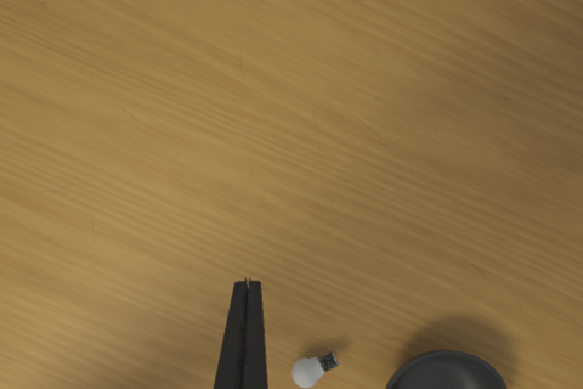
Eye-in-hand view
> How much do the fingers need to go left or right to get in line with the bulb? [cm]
Right 3.7 centimeters
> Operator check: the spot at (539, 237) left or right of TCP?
Right
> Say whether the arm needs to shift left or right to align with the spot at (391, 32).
Right
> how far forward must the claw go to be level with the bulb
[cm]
Around 4.4 centimeters
